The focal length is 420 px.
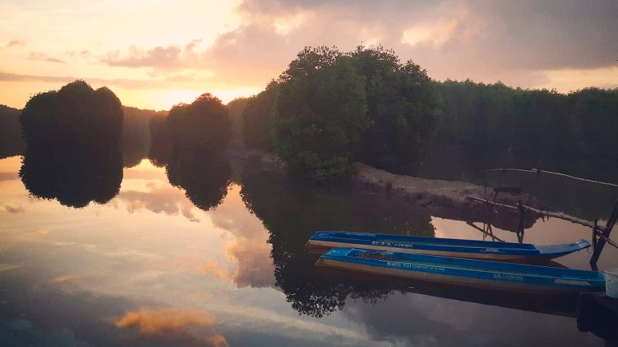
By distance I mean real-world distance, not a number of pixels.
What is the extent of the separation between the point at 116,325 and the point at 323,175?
28.1 meters

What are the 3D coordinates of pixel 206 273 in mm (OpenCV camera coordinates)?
(-4069, 3940, 16665)

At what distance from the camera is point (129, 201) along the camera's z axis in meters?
30.9

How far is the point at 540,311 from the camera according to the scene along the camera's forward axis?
45.4 ft

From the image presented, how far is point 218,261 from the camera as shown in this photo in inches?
712

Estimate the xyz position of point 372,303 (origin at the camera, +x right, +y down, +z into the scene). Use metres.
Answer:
(2.12, 4.33, 14.05)

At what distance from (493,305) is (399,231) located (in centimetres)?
943

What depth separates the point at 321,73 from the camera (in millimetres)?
40631

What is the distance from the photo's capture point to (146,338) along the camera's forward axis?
37.2 ft

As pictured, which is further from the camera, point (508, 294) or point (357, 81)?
point (357, 81)

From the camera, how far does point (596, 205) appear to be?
31.6 m

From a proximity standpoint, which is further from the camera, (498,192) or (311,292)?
(498,192)

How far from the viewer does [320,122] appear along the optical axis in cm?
4032

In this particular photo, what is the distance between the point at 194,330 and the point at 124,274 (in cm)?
600

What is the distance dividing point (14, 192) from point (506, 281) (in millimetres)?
34831

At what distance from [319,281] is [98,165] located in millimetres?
48061

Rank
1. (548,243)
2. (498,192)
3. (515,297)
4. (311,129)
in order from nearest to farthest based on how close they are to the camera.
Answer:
(515,297) < (548,243) < (498,192) < (311,129)

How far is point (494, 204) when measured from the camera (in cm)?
2600

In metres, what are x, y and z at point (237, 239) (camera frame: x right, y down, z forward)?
(-3.68, 3.39, 21.67)

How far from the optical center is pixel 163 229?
23.4m

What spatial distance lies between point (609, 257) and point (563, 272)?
672 centimetres

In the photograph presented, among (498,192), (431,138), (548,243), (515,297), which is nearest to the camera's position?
(515,297)
